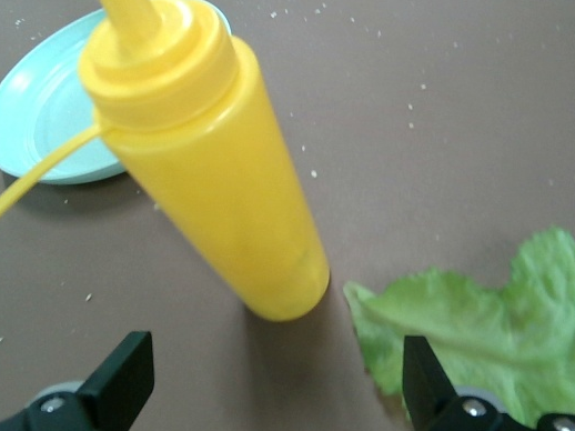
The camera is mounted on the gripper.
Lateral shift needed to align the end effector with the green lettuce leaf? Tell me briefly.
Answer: That's 113 millimetres to the right.
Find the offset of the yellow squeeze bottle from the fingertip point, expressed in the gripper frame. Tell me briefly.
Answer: The yellow squeeze bottle is 19 millimetres to the left, 83 millimetres up and 54 millimetres back.
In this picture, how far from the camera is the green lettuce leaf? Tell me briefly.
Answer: Close to 171 millimetres.
